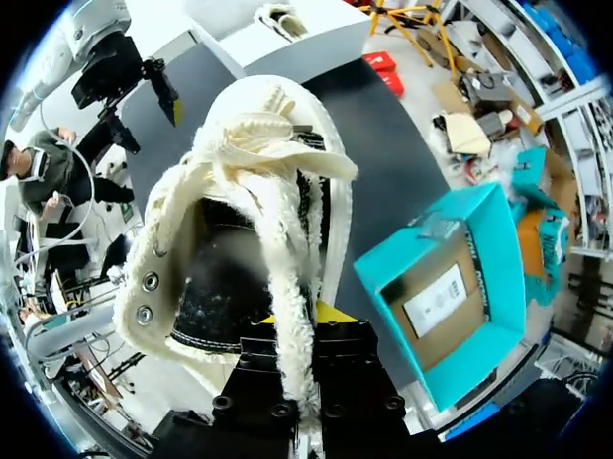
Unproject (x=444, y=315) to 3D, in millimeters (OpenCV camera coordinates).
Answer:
(331, 209, 395)

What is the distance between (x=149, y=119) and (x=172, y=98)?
0.385 meters

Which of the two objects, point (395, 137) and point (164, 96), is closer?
point (164, 96)

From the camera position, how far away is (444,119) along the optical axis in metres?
0.994

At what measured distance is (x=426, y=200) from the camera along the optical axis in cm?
39.0

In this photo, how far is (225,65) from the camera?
0.380 metres

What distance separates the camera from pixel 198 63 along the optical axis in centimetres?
39.4

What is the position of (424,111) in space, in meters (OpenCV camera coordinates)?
(0.810, -0.818, 1.108)

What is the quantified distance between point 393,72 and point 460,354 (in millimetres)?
1592

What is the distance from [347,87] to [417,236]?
355mm

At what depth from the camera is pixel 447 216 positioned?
0.280 metres

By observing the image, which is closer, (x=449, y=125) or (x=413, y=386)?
(x=413, y=386)

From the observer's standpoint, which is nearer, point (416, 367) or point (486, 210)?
point (416, 367)

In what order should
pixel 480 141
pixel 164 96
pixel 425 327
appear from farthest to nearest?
pixel 480 141 > pixel 425 327 > pixel 164 96

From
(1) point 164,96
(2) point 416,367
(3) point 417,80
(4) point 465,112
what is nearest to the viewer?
(1) point 164,96

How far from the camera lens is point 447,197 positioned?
0.362 metres

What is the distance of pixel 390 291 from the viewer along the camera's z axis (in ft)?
1.296

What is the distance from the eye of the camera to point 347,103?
390 mm

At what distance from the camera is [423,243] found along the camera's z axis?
261 millimetres

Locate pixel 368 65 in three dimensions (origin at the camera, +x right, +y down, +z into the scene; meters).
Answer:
(0.152, -0.405, 0.383)

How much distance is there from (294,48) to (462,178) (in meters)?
1.342

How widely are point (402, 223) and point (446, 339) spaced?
0.341 m

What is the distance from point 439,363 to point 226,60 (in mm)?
900
